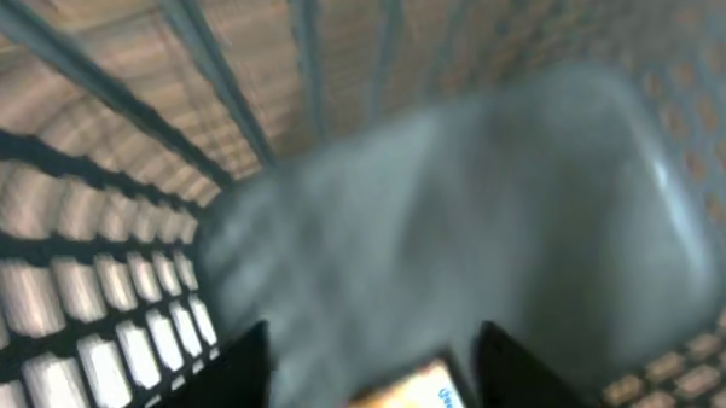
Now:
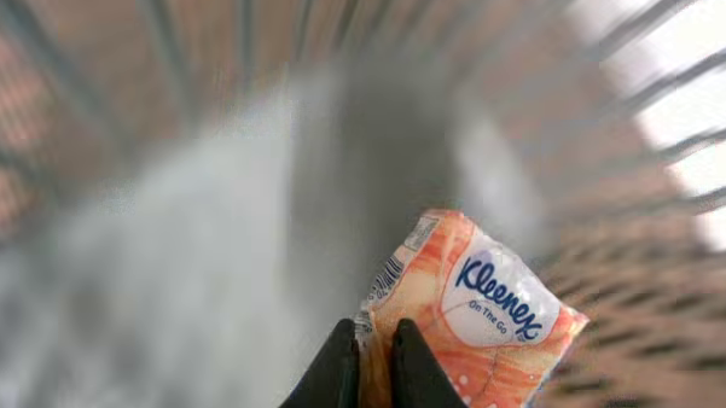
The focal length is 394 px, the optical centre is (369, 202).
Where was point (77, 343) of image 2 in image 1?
[299, 256]
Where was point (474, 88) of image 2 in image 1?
[694, 108]
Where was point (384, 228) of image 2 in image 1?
[561, 229]
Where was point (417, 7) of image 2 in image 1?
[652, 19]
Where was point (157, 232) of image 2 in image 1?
[370, 184]
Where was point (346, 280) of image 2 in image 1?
[515, 267]
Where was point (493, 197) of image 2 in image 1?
[684, 226]
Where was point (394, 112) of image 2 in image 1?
[593, 121]
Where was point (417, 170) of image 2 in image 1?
[605, 181]
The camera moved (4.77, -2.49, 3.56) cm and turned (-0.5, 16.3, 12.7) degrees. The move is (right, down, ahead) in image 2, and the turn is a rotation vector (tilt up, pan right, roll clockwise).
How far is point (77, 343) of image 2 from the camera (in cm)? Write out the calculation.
Match in image 1: (299, 256)
Lens distortion: small
With the camera's turn undone = (299, 256) rotated by (0.5, -16.3, -12.7) degrees = (190, 286)
Shift in x = 190 - 77 = 113 px
Pixels from centre = 190 - 369 = -179 px
Depth = (focal length · move right - pixels from centre · move ahead) / shift = (394 · 4.77 - (-179) · 3.56) / 113 = (1879.38 - (-637.24)) / 113 = 2516.62 / 113 = 22.3 cm
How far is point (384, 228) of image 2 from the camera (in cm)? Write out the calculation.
Match in image 1: (561, 229)
Lens distortion: small
With the camera's turn undone = (561, 229) rotated by (0.5, -16.3, -12.7) degrees = (438, 196)
Shift in x = 438 - 384 = 54 px
Pixels from centre = 438 - 369 = 69 px
Depth = (focal length · move right - pixels from centre · move ahead) / shift = (394 · 4.77 - 69 · 3.56) / 54 = (1879.38 - 245.64) / 54 = 1633.74 / 54 = 30.3 cm
